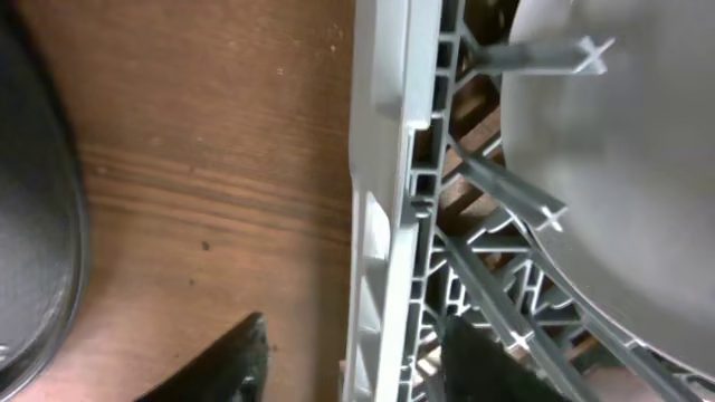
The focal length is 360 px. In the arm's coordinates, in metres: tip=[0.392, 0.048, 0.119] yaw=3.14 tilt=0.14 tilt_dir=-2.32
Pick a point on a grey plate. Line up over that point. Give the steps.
Grey plate: pixel (43, 218)
Where the gripper would land: (334, 189)
Error right in the image ≈ -0.167 m
Error up in the image ≈ -0.012 m
Image right, in the arm's axes = (cos(yaw), sin(yaw)) = (cos(3.14), sin(3.14)) = (-1.000, 0.002)
Image up, in the arm's axes = (-sin(yaw), cos(yaw)) = (-0.002, -1.000)
Move = error right × image right + error up × image up = -0.167 × (-1.000, 0.002) + (-0.012) × (-0.002, -1.000) = (0.167, 0.012) m
New position = tip + move = (0.392, 0.048) + (0.167, 0.012) = (0.559, 0.060) m
Distance to move = √(0.167² + 0.012²) = 0.167 m
Lined up to begin with (within 0.02 m)? 0.167 ≥ 0.02, so no
